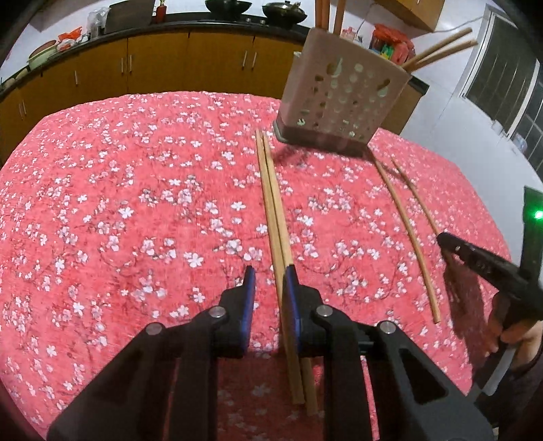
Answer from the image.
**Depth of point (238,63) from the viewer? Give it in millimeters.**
972 millimeters

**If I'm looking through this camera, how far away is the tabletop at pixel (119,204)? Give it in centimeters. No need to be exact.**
14 centimeters

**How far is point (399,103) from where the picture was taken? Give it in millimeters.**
1346 millimeters

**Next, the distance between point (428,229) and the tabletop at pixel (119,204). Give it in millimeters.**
334 millimeters

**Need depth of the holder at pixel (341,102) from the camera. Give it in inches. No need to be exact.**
8 inches

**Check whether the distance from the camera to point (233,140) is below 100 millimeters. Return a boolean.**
False

